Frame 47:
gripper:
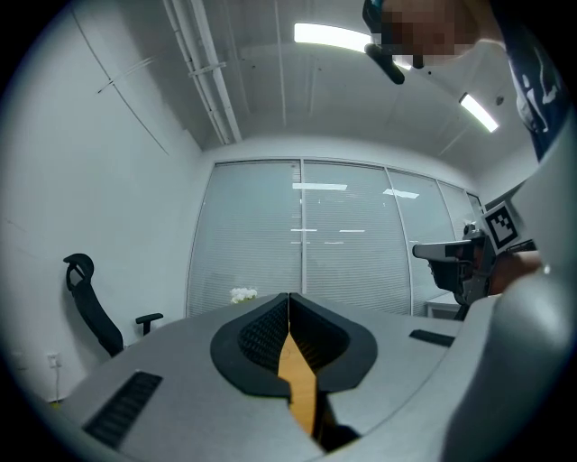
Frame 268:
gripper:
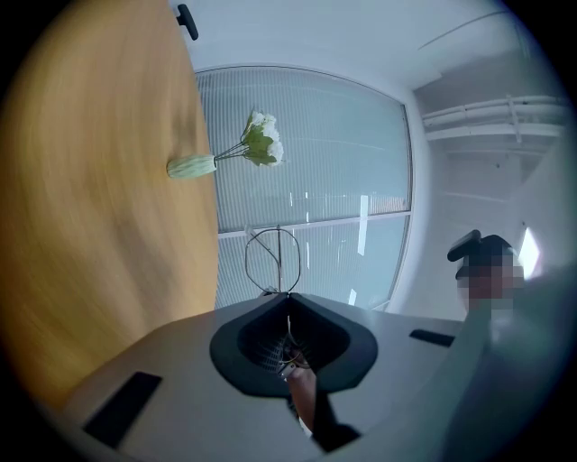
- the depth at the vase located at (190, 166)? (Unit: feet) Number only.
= 0.9
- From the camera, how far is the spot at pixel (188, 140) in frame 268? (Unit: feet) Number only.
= 1.2
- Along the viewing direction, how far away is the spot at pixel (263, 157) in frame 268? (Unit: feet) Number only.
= 1.0
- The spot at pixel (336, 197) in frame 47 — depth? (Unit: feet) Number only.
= 4.5
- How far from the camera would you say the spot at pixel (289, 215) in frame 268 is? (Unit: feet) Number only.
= 2.8
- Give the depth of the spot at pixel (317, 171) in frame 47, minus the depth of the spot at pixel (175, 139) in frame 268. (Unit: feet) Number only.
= 3.9
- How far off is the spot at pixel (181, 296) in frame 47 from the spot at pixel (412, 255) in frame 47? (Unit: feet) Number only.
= 7.9
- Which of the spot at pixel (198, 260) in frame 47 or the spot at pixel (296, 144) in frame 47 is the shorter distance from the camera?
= spot at pixel (198, 260) in frame 47
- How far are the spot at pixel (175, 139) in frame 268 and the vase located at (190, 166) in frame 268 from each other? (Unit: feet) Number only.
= 0.5
